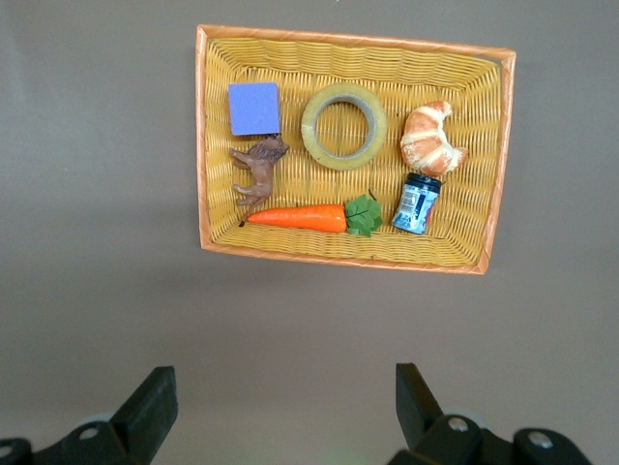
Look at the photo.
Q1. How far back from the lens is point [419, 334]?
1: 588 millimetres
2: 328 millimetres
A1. 1

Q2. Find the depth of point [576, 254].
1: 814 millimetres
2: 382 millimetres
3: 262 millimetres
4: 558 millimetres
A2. 4

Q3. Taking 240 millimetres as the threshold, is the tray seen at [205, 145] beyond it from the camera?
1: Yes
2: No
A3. 1

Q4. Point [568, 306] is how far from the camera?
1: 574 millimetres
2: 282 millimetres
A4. 1

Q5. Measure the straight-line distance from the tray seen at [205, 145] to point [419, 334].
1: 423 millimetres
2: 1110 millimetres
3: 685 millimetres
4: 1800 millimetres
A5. 1

